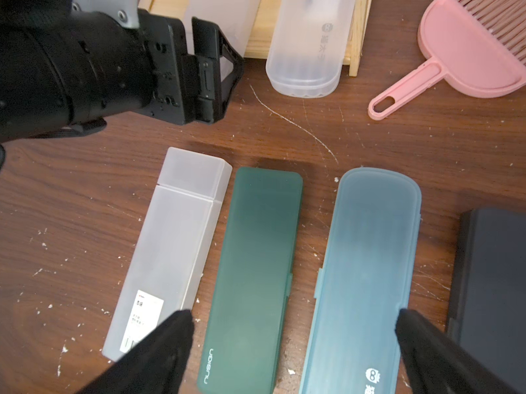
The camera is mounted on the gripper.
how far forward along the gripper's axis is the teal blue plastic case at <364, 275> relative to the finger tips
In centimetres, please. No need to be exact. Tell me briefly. Approximately 9 centimetres.
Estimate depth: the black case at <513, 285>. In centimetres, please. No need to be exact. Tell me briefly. Estimated at 17 centimetres.
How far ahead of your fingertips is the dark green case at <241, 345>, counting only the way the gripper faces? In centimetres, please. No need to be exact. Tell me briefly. Close to 6 centimetres.
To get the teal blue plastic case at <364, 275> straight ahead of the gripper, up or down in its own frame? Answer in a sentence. You'd move down.
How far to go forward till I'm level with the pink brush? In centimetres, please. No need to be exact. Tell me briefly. Roughly 21 centimetres ahead of the tips.
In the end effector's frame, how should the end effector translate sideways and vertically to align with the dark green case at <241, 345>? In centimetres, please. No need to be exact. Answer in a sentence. Move the gripper 4 centimetres to the left and 11 centimetres down.
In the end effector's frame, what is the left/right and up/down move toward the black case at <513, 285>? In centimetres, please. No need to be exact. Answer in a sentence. The alignment correction needed for the black case at <513, 285> in the gripper frame is 18 centimetres to the right and 5 centimetres down.
